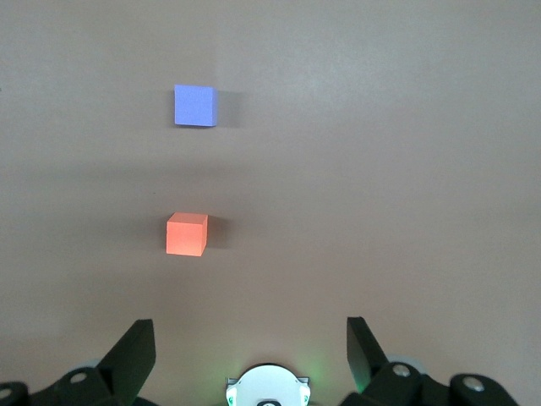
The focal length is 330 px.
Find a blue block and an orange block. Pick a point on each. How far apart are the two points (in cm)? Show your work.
Blue block: pixel (196, 101), depth ≈ 51.2 cm
Orange block: pixel (187, 227), depth ≈ 56.9 cm
Offset in the image plane ≈ 20.4 cm
Depth offset = 56.9 − 51.2 = 5.7 cm
Distance = √(offset in the image plane² + depth offset²) = √(20.4² + 5.7²) = 21.2 cm
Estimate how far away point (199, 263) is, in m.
0.654
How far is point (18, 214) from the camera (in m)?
0.617
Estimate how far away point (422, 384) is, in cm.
9.8
